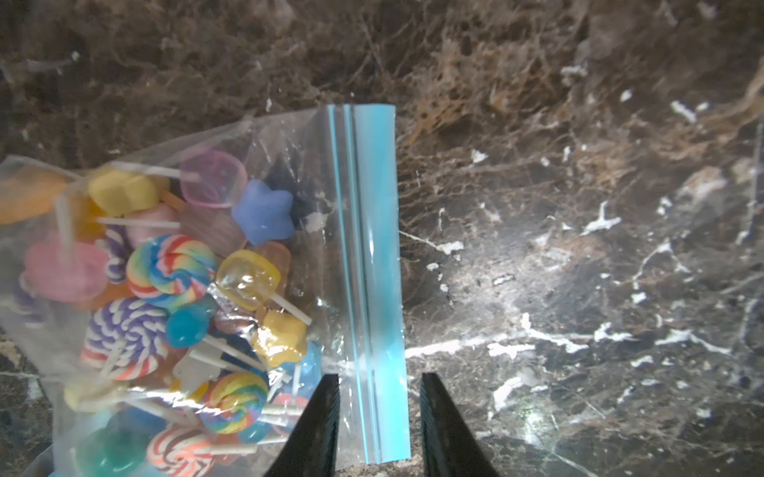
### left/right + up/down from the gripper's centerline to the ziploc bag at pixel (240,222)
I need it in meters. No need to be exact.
Left: 0.05 meters / up: 0.05 meters

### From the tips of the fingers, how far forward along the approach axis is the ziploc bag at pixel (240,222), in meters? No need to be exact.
0.03 meters

